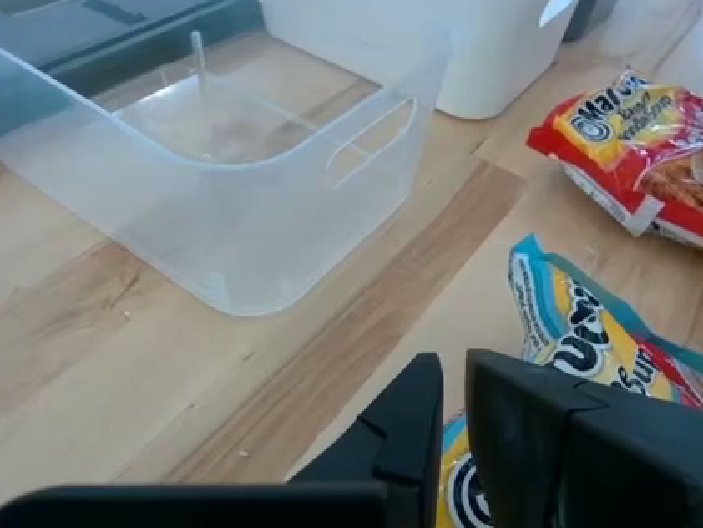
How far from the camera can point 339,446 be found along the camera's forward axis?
6.7 cm

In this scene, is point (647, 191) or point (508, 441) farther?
point (647, 191)

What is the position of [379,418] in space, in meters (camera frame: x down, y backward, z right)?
(0.021, -0.074, 0.004)

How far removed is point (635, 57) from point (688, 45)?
0.06m

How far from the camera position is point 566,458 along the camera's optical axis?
0.06m

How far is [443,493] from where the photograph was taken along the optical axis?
0.13 meters

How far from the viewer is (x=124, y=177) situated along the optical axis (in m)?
0.20

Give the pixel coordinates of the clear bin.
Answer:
[196,161]

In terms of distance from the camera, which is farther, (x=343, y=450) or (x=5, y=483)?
(x=5, y=483)

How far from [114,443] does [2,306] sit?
0.08 metres

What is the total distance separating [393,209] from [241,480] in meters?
0.14

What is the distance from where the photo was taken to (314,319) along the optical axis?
8.68 inches

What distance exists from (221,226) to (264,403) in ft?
0.21

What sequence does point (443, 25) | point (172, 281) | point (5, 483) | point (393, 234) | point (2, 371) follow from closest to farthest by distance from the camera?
point (5, 483) → point (2, 371) → point (172, 281) → point (393, 234) → point (443, 25)

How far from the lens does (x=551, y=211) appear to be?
27.1cm

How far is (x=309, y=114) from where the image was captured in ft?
1.05

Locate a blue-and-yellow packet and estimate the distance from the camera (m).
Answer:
(615, 353), 0.142 m

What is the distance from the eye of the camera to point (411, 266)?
0.24 meters

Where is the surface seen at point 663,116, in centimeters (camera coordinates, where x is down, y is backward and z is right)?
(-8.1, -28.3, 17.1)
